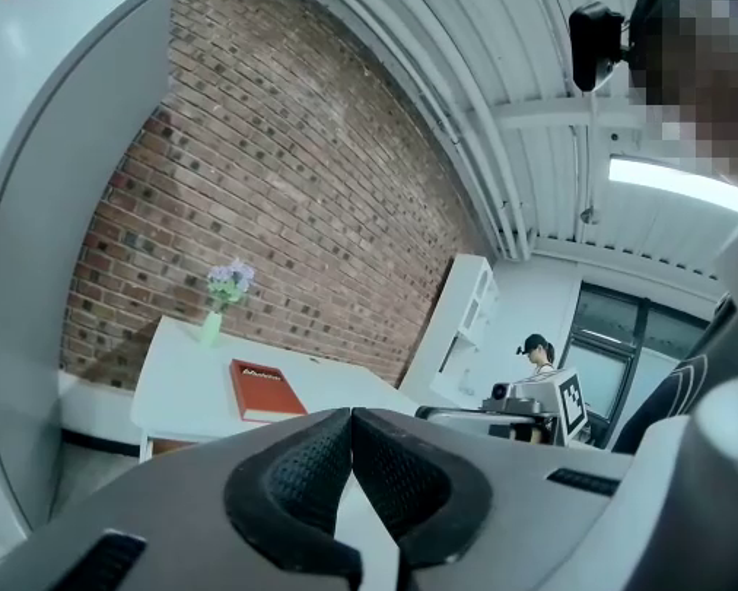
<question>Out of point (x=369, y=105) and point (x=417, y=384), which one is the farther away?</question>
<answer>Point (x=417, y=384).</answer>
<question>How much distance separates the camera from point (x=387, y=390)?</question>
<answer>Approx. 4.1 ft.</answer>
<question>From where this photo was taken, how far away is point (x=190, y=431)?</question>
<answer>Approx. 1.0 ft.</answer>
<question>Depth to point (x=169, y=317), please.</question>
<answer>Approx. 2.3 ft.</answer>
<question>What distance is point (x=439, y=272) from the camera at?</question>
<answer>Approx. 6.7 ft.</answer>
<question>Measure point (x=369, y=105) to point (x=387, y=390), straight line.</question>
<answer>Approx. 5.7 ft.</answer>
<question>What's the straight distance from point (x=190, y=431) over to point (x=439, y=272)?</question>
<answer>Approx. 6.8 ft.</answer>
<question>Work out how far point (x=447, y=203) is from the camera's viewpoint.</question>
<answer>Approx. 6.2 ft.</answer>
